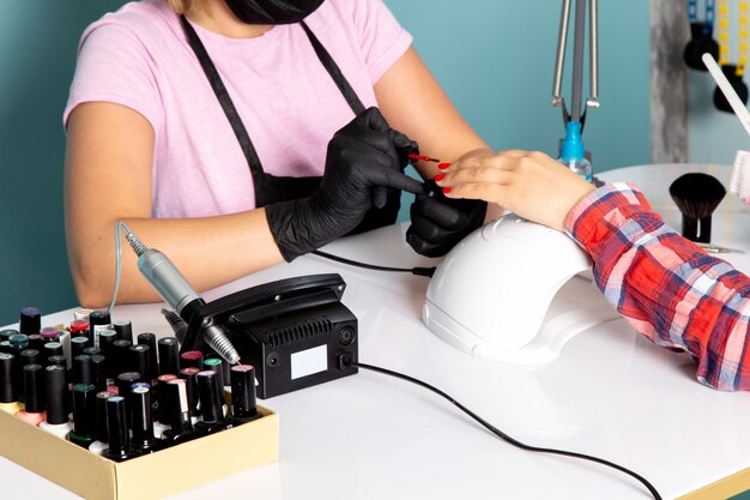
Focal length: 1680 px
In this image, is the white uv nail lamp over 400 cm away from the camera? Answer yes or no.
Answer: no
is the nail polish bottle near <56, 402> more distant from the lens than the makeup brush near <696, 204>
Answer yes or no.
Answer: no
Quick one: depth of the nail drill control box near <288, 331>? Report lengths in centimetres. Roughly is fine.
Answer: about 165 cm
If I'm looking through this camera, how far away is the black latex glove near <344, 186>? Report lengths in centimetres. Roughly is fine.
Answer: about 187 cm
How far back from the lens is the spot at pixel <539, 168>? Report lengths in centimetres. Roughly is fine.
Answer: about 180 cm
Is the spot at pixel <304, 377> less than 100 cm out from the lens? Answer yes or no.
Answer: no
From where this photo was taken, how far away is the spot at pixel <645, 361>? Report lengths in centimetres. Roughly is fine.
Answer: about 175 cm
